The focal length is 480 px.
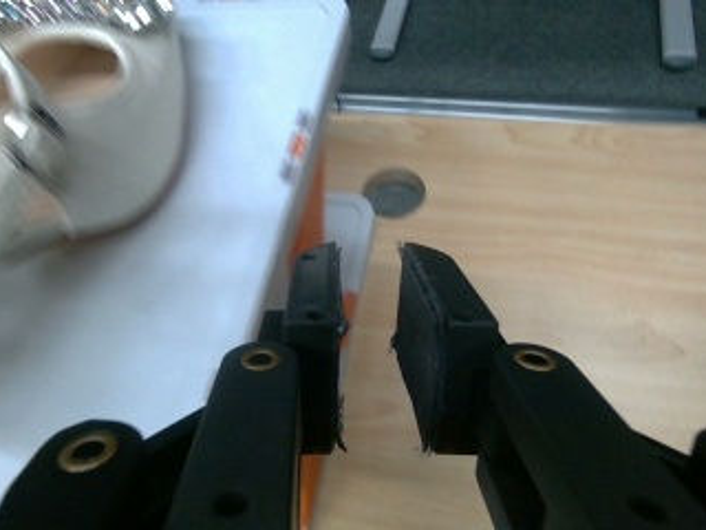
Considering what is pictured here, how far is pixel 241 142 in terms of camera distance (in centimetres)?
18.9

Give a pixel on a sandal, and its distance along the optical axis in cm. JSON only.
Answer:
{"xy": [65, 122], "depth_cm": 13.8}

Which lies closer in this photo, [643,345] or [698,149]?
[643,345]

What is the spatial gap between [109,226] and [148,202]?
0.054 feet

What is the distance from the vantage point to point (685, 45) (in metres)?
1.20

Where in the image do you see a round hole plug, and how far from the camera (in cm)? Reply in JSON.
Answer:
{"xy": [396, 191], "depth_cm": 37.9}

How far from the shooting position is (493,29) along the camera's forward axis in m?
1.35

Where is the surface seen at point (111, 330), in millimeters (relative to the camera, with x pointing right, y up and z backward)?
(-79, -21, -151)

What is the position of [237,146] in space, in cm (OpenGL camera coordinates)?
(-4.6, 4.7, -18.8)

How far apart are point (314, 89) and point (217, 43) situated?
6.5 cm

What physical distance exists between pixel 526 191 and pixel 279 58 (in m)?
0.23

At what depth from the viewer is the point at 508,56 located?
129.1 centimetres

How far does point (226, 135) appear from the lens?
0.630ft

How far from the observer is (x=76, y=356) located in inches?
5.83

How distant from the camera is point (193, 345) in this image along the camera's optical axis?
0.482ft

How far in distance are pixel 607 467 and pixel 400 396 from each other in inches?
9.92

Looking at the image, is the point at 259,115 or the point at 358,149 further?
the point at 358,149

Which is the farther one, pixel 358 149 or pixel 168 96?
pixel 358 149

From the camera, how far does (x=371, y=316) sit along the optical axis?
32.8cm
